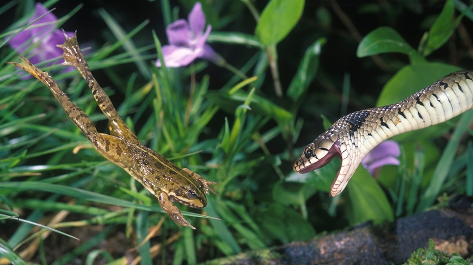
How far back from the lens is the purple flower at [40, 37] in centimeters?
45.0

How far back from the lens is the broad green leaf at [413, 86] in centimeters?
38.1

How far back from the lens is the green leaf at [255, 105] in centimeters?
37.9

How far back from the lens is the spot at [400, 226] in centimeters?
35.8

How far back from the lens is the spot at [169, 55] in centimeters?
38.8

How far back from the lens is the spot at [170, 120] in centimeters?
42.5

